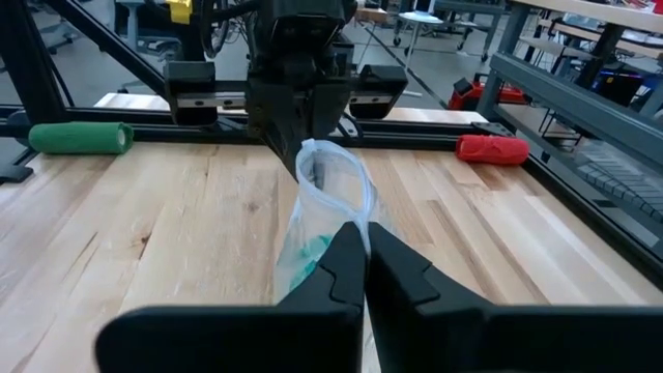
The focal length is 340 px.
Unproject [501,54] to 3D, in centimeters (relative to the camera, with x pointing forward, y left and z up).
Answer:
(172.6, -88.3, 67.7)

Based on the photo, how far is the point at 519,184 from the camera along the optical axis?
513mm

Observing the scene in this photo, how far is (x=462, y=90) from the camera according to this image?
237.2 centimetres

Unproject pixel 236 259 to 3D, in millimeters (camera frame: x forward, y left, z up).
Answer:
(337, 95, -74)

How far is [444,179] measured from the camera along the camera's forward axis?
50.2 centimetres

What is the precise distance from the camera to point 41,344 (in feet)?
0.81

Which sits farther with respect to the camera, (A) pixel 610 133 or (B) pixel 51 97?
(A) pixel 610 133

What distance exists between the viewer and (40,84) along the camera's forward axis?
44.2 cm

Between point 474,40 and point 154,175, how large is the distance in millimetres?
5110

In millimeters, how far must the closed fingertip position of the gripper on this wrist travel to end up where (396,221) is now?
313

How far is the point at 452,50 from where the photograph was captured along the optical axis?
4.76m

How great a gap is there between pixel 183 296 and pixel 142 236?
9.6 centimetres

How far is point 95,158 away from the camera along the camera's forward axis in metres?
0.46

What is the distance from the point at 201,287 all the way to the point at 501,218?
0.37 m

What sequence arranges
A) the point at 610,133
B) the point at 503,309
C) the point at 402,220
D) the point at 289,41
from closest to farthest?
1. the point at 503,309
2. the point at 289,41
3. the point at 402,220
4. the point at 610,133

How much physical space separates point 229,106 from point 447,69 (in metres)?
4.17

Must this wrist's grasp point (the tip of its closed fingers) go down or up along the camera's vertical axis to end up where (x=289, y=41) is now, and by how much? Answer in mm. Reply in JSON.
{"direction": "up", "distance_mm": 119}

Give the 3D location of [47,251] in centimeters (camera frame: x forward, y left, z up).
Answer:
(31.8, 27.1, -6.3)

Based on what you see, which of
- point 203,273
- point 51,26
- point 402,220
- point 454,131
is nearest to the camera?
point 203,273

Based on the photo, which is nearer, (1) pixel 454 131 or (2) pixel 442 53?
(1) pixel 454 131

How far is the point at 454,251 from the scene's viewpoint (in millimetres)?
379

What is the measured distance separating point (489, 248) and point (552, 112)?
181.7 centimetres

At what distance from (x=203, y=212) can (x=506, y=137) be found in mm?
481

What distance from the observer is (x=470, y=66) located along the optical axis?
164.10 inches

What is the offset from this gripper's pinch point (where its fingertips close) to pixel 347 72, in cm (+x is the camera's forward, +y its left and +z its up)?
(14.2, -0.2, 10.3)

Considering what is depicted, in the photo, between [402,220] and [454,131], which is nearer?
[402,220]

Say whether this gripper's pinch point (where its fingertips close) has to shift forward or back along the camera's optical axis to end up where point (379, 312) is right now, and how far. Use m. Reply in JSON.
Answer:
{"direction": "back", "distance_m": 0.023}
